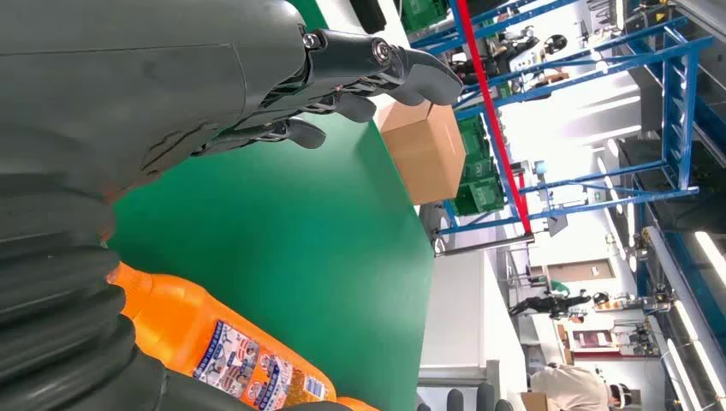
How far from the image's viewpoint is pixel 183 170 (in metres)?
0.353

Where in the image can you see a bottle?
(223, 346)
